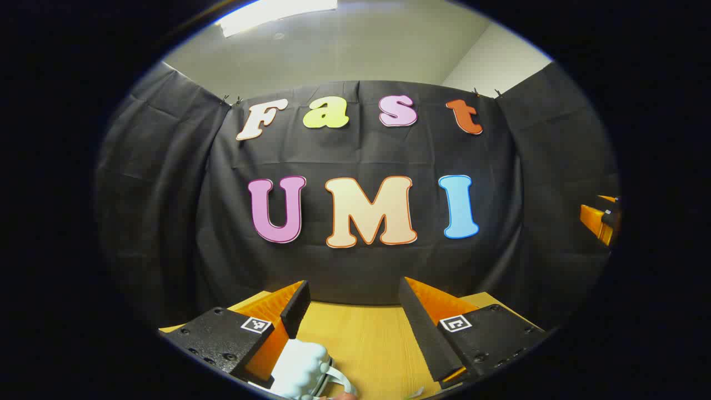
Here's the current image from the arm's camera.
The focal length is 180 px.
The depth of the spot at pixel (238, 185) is 73.3 centimeters.
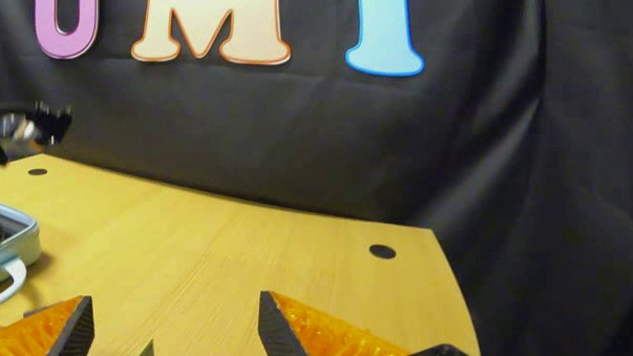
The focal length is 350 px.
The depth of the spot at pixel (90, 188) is 64.4 centimeters.
